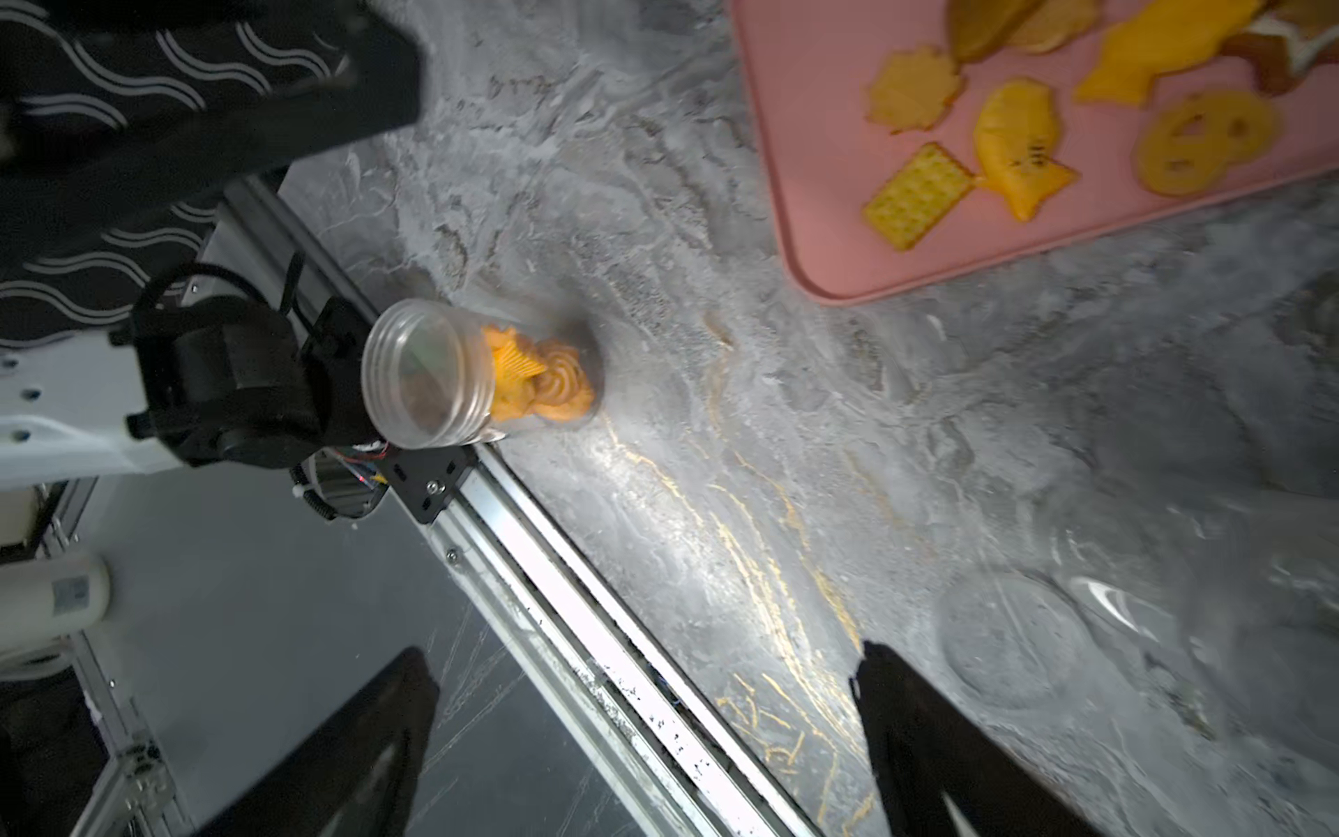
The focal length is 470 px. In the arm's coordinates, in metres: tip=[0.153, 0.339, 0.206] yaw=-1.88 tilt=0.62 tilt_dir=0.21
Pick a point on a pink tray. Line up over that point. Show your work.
Pink tray: pixel (816, 47)
Spot straight below the gripper: (760, 523)
Error right in the picture: about 0.035 m
Error up in the picture: about 0.259 m
Picture right, in the arm's axes = (cos(yaw), sin(yaw)) = (cos(-1.88), sin(-1.88)) = (-0.304, -0.953)
Picture up, in the arm's axes = (-sin(yaw), cos(yaw)) = (0.953, -0.304)
Move = error right * picture right + error up * picture up = 0.035 * (-0.304, -0.953) + 0.259 * (0.953, -0.304) = (0.236, -0.112) m
Goal = tip + move = (0.153, 0.339) + (0.236, -0.112) = (0.389, 0.227) m
Distance to move = sqrt(0.236^2 + (-0.112)^2) = 0.261 m
Already lined up (within 0.02 m)? 0.261 >= 0.02, so no
